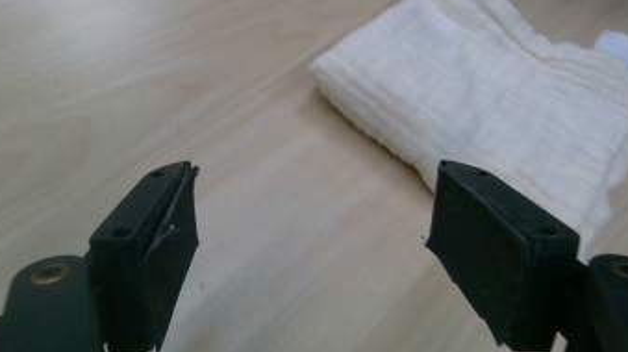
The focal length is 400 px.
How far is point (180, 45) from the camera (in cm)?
21.7
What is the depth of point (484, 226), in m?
0.078
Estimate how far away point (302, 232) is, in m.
0.170
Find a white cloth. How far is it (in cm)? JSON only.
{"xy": [449, 82], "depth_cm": 19.0}
